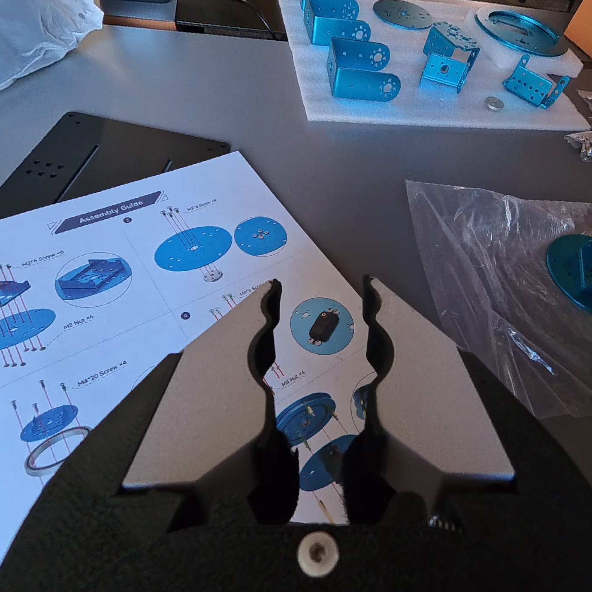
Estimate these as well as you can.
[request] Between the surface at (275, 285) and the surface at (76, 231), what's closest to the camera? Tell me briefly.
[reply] I'd say the surface at (275, 285).
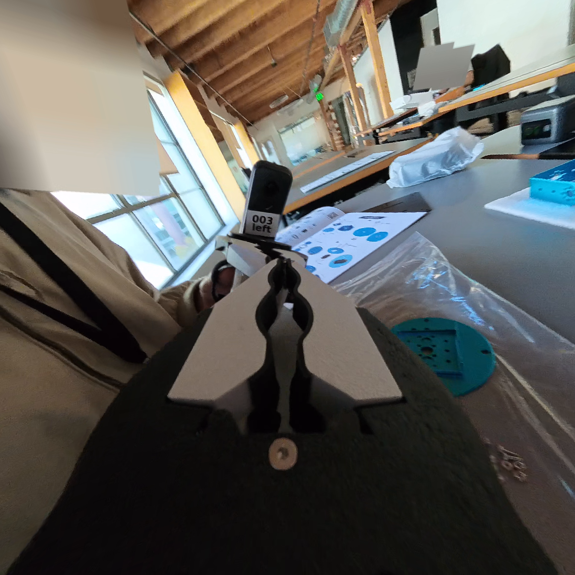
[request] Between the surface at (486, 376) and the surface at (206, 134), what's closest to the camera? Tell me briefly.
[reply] I'd say the surface at (486, 376).
